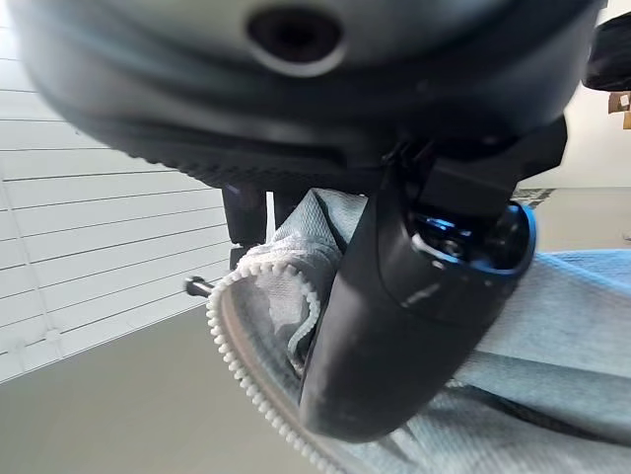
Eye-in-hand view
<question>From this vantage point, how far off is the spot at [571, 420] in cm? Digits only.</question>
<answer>7.8</answer>
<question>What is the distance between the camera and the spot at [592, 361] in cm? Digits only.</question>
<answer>6.9</answer>
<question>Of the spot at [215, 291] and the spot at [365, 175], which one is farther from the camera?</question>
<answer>spot at [215, 291]</answer>
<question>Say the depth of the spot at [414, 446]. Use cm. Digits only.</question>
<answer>9.3</answer>
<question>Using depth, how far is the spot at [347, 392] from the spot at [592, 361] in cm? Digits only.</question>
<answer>5.8</answer>
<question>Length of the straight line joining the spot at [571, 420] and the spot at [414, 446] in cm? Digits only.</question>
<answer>4.3</answer>
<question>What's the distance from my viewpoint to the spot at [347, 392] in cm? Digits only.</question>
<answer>7.9</answer>
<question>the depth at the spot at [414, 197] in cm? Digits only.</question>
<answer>6.1</answer>
